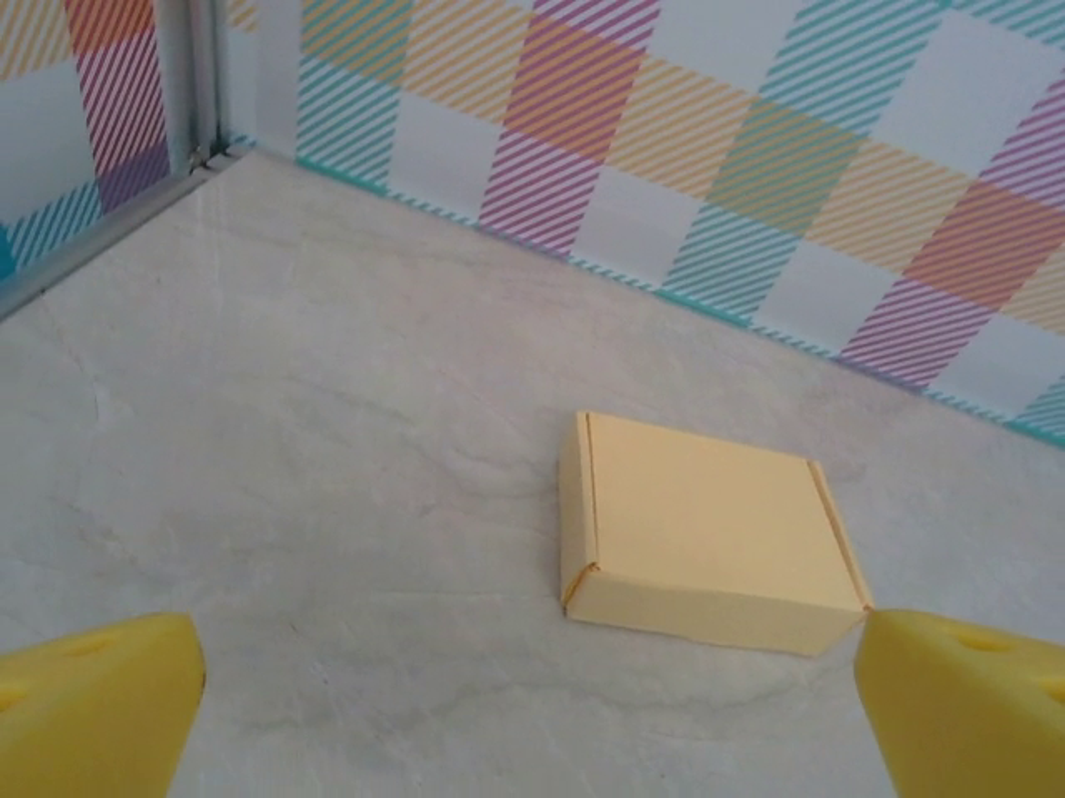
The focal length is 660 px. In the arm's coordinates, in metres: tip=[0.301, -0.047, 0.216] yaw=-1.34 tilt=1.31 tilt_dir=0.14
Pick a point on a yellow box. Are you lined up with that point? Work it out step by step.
Yellow box: at (706, 531)
Spot straight below the gripper: below the image
Error right in the image ≈ 0.144 m
Error up in the image ≈ 0.156 m
Image right, in the arm's axes = (cos(yaw), sin(yaw)) = (cos(-1.34), sin(-1.34)) = (0.229, -0.973)
Image up, in the arm's axes = (-sin(yaw), cos(yaw)) = (0.973, 0.229)
Move = error right * image right + error up * image up = 0.144 * (0.229, -0.973) + 0.156 * (0.973, 0.229) = (0.185, -0.104) m
Target = tip + move = (0.301, -0.047) + (0.185, -0.104) = (0.486, -0.151) m
Length of the move = sqrt(0.185^2 + (-0.104)^2) = 0.212 m
Lined up (within 0.02 m)? 0.212 >= 0.02, so no
